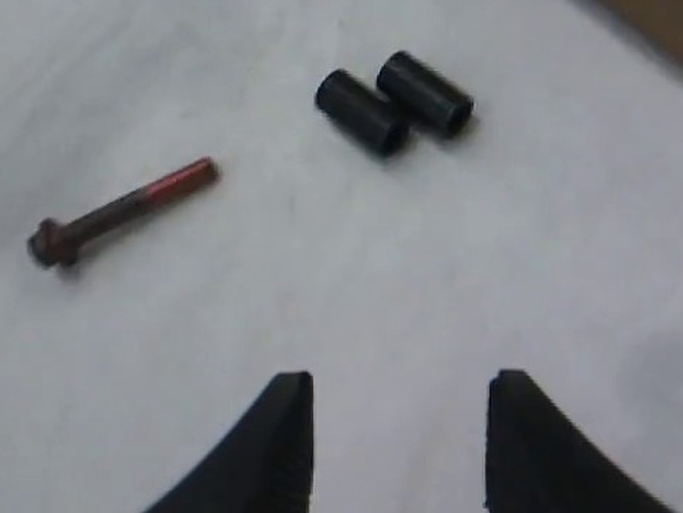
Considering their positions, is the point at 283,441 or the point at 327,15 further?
the point at 327,15

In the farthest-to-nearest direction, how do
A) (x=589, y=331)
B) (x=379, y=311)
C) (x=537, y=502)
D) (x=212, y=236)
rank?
1. (x=212, y=236)
2. (x=379, y=311)
3. (x=589, y=331)
4. (x=537, y=502)

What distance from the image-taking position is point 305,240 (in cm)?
26.2

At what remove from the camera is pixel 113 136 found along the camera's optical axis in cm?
29.7

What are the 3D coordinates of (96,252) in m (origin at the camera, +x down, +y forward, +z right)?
(-0.002, 0.288, -0.095)

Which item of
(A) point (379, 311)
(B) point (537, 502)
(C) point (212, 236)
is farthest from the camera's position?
(C) point (212, 236)

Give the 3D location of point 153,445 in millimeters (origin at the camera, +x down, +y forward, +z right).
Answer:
(66, 263, -66)

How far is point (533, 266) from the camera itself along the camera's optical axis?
0.771 ft

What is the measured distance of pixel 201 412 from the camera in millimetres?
261

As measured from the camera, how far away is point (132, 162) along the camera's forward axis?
29.1 centimetres

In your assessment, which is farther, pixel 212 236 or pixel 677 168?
pixel 212 236

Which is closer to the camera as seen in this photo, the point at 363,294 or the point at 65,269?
the point at 363,294

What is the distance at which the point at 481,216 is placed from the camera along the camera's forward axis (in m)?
0.244

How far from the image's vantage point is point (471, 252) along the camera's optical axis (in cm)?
24.2

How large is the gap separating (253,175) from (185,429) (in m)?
0.095

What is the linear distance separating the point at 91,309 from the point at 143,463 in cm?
6.1

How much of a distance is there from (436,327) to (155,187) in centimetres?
12.0

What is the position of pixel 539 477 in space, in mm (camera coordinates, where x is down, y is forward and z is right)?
(26, 85, 23)

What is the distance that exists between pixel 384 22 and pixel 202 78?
0.078 metres

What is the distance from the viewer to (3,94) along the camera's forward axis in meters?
0.319

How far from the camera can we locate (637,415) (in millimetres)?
217

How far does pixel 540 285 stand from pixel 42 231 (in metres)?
0.185

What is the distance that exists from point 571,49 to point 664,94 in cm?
3.6
